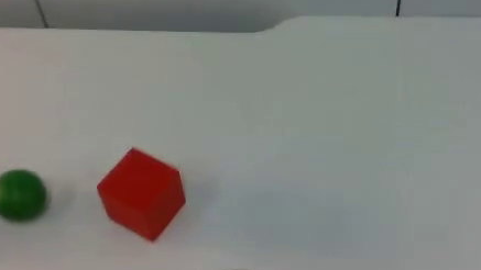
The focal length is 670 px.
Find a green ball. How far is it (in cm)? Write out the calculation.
Pixel: (18, 194)
Edge pixels: (18, 169), (18, 221)
Size in pixels = 221 - 169 = 52 px
Real size ~ 4.3 cm
Distance from the camera = focal length * real size / size in pixels = 670 * 4.3 / 52 = 55.4 cm
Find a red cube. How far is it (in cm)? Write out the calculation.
Pixel: (142, 195)
Edge pixels: (112, 169), (172, 216)
Size in pixels = sqrt((172 - 112)**2 + (216 - 169)**2) = 76 px
Real size ~ 6.2 cm
Distance from the camera = focal length * real size / size in pixels = 670 * 6.2 / 76 = 54.7 cm
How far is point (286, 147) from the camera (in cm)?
61.7
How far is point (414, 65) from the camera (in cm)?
68.3
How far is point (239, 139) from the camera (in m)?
0.625
